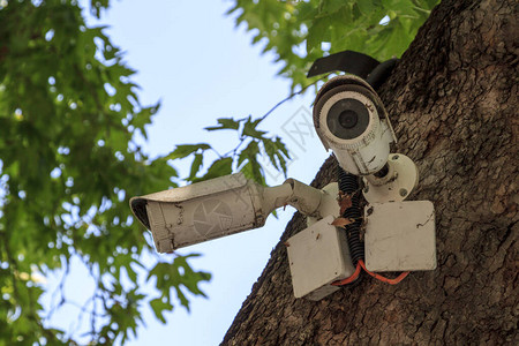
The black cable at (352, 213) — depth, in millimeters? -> 1161
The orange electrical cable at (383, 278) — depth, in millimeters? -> 1109
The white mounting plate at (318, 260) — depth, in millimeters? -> 1135
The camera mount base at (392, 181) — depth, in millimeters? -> 1175
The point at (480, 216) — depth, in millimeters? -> 1136
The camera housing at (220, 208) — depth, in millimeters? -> 1116
